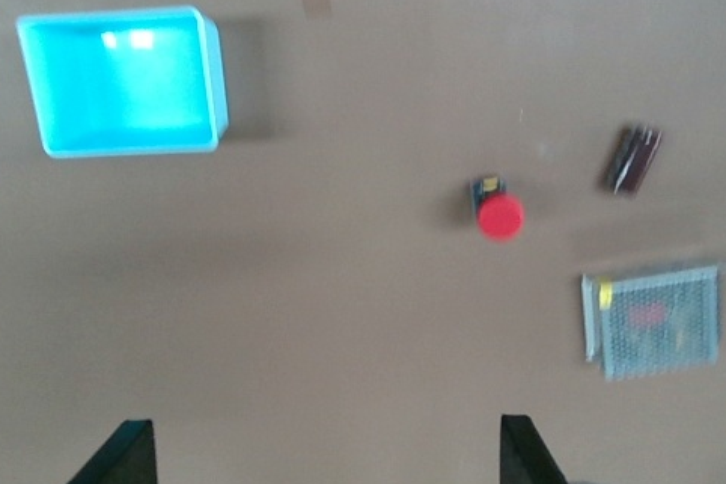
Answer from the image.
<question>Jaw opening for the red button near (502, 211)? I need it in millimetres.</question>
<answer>Around 38 mm.</answer>
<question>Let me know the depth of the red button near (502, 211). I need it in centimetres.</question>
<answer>Around 49.0 cm.</answer>
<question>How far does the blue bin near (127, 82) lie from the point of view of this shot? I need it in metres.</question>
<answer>Around 0.533 m.</answer>
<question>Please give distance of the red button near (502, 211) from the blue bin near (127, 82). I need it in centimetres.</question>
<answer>Around 35.6 cm.</answer>
